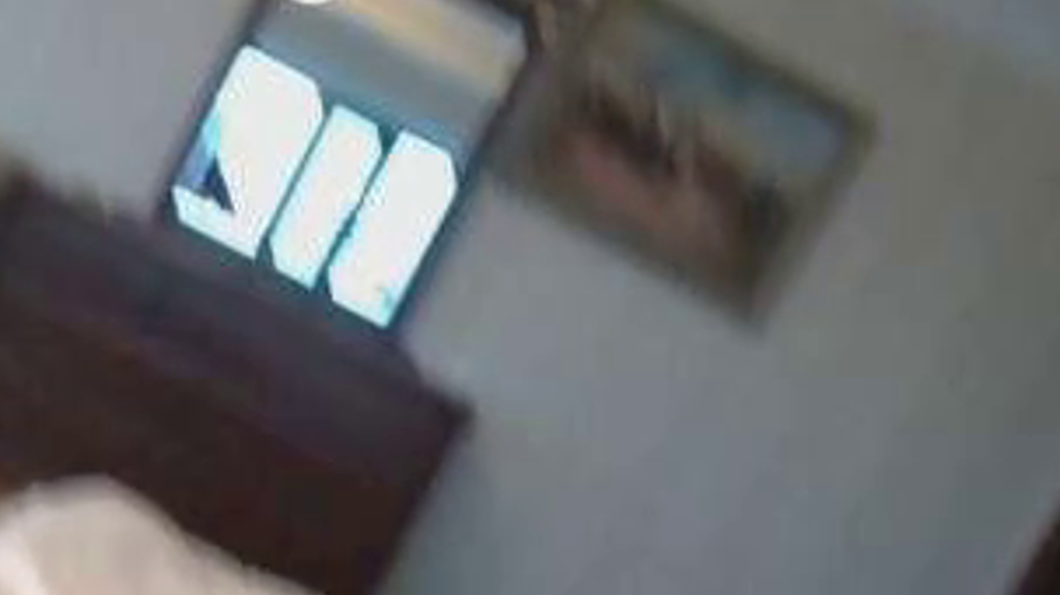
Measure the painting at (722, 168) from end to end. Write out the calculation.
True size ~ 76.6 cm
Edges: (557, 72), (814, 222)
Size in the image = sqrt((814 - 557)**2 + (222 - 72)**2) = 298 px
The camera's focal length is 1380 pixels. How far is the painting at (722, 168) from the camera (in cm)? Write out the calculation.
Distance = focal length * true size / size in the image = 1380 * 76.6 / 298 = 354.7 cm
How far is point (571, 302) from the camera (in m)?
3.564
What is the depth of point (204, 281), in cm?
306.0
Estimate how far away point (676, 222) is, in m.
3.535
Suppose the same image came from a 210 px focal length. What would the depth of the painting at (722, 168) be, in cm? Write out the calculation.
Distance = focal length * true size / size in the image = 210 * 76.6 / 298 = 54.0 cm
